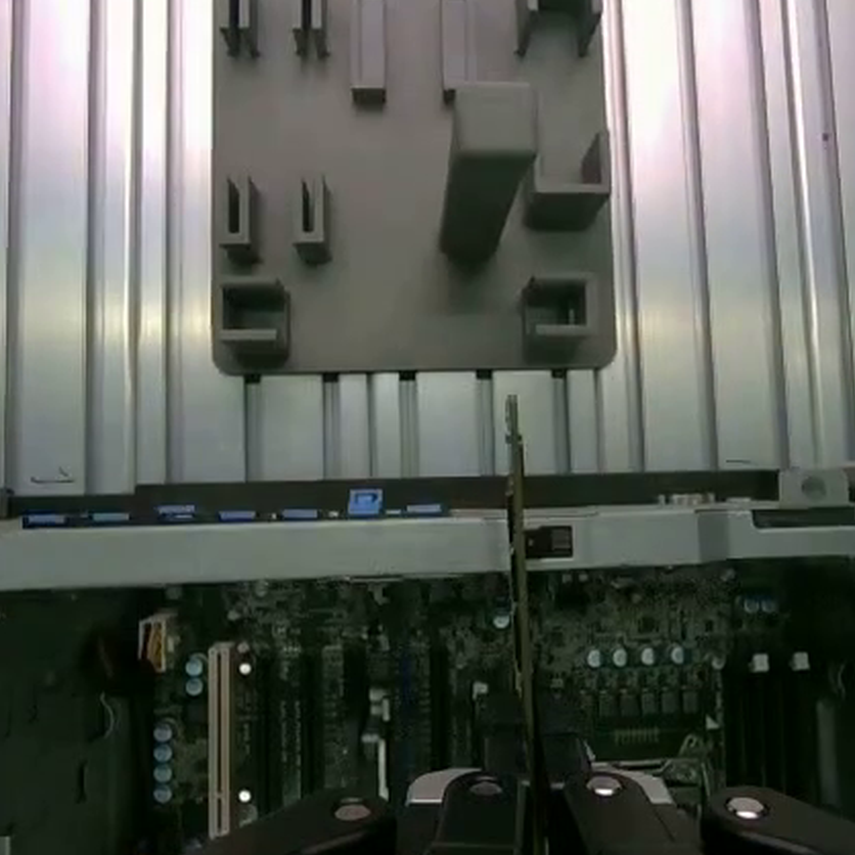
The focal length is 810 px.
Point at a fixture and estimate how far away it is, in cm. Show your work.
Position in the image: (410, 166)
Edges: (211, 167), (609, 158)
Span in pixels = √((609 − 211)² + (167 − 158)²) = 398 px
True span ≈ 20.4 cm
Distance from the camera = focal length × true span / span in pixels = 810 × 20.4 / 398 = 41.5 cm
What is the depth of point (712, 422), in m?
0.43
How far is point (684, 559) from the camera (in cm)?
25.2
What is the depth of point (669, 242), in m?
0.44
